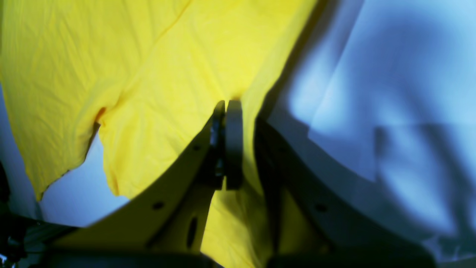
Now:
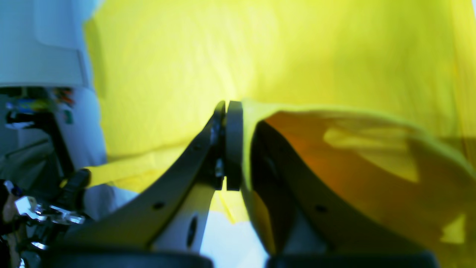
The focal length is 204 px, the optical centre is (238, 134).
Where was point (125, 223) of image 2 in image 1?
on the gripper
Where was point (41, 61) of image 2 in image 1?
out of view
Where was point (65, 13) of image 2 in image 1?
out of view
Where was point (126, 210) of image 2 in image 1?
on the gripper
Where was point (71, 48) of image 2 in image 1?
out of view
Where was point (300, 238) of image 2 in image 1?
on the gripper
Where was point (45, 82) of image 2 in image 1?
out of view
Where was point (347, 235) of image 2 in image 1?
on the gripper
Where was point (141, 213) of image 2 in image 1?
on the gripper
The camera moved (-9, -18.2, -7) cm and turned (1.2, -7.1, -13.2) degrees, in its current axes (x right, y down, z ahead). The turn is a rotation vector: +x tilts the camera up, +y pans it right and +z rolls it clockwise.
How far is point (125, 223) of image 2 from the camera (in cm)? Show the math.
In image 1: it moves with the camera, so can't triangulate
Estimated depth ≈ 5.1 cm
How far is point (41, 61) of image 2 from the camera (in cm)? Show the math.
In image 1: out of view, so can't triangulate
Estimated depth ≈ 50.3 cm
